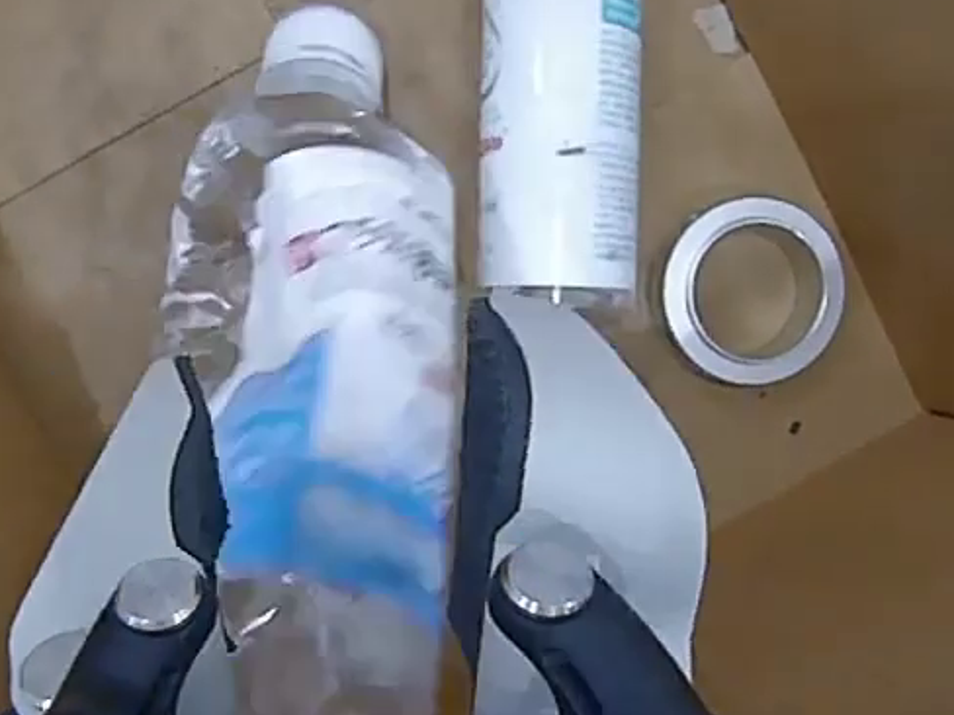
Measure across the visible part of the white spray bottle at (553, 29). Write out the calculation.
True size ~ 3.9 cm
Edge pixels: (481, 29), (641, 30)
Apparent size = sqrt((641 - 481)**2 + (30 - 29)**2) = 160 px
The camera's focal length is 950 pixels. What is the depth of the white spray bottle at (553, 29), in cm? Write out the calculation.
Distance = focal length * true size / apparent size = 950 * 3.9 / 160 = 23.2 cm
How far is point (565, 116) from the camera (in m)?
0.220
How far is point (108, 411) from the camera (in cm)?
25.6
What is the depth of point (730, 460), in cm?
26.7
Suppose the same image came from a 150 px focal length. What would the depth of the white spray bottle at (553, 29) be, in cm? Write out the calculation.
Distance = focal length * true size / apparent size = 150 * 3.9 / 160 = 3.7 cm
